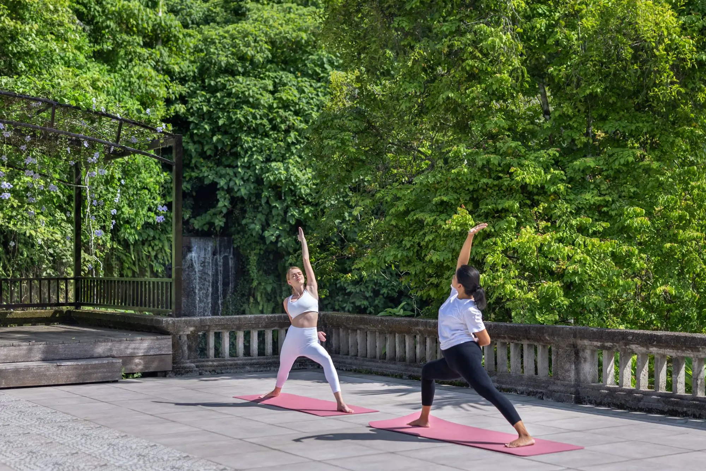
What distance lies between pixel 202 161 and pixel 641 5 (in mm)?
17251

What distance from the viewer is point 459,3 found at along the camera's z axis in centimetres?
1410

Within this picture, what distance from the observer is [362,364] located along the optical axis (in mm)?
13438

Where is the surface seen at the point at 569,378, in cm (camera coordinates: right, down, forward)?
(266, 175, 1038)

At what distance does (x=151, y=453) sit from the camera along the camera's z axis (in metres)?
7.06

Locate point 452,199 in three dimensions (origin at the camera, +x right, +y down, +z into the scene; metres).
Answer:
(1.54, -0.56, 13.07)

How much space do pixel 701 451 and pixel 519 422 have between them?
154cm

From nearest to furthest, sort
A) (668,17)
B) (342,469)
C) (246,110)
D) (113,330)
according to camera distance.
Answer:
(342,469) → (668,17) → (113,330) → (246,110)

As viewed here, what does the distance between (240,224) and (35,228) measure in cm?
839

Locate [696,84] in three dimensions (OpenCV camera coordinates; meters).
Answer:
(5.33, -2.34, 13.13)

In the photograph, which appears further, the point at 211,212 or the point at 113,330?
the point at 211,212

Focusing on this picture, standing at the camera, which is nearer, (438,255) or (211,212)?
(438,255)

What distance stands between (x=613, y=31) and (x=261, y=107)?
15336 mm

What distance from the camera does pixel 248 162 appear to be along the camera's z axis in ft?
88.0

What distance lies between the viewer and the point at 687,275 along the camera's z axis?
1248 cm

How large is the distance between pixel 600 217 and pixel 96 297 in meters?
9.92

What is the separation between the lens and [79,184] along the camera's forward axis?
682 inches

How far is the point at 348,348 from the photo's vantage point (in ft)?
45.9

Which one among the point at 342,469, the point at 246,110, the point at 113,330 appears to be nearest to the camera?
the point at 342,469

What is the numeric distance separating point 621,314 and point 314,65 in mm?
17157

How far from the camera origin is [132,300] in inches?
598

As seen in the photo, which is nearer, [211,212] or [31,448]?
[31,448]

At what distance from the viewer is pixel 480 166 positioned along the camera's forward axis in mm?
13031
